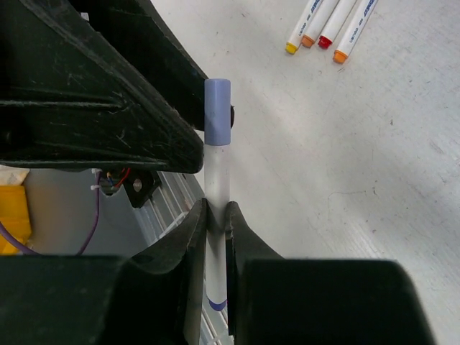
<question>Depth of the pen at 218,106 from the viewer? A rough figure will do.</question>
<answer>5 inches.</answer>
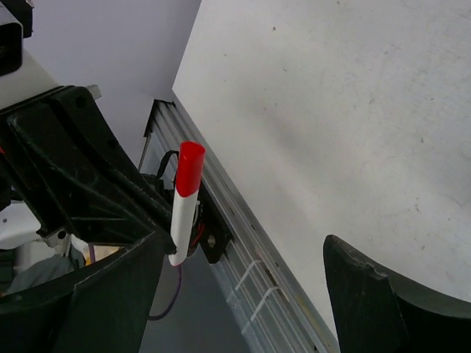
<question>Depth of the red cap at 192,152 from the viewer? A rough figure will do.</question>
<answer>6 inches.</answer>
